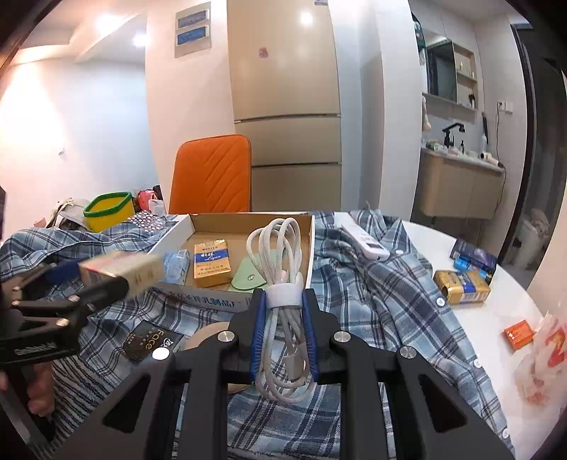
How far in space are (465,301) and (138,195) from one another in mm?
3280

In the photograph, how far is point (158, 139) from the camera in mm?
1468

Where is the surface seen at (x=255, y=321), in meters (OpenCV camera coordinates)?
(-0.012, 0.037, 0.092)

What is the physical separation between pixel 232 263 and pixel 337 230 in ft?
0.591

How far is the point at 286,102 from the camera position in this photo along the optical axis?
879 mm

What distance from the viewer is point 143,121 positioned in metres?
2.500

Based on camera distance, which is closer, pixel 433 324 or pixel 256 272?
pixel 433 324

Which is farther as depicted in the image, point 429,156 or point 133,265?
point 429,156

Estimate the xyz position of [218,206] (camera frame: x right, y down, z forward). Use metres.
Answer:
(-0.215, -0.106, 0.691)

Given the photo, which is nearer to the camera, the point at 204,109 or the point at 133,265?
the point at 133,265

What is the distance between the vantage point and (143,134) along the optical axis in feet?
8.446

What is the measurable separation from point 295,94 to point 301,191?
497 millimetres

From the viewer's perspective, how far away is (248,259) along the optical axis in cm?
31.1

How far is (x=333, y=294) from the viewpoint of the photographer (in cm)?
25.8

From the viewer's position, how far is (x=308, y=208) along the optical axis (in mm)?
1145

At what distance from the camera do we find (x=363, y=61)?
1.021 metres

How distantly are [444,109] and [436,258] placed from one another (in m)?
1.655

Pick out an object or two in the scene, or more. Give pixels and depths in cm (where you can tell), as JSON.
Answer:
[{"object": "plaid shirt", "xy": [371, 294], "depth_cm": 24.6}, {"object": "gold pack", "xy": [460, 287], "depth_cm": 20.9}, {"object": "green pouch", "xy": [248, 278], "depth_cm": 27.3}, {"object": "gold-and-blue pack", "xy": [211, 264], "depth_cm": 29.7}, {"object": "small orange box", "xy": [518, 334]}, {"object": "bare white table", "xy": [471, 318]}]
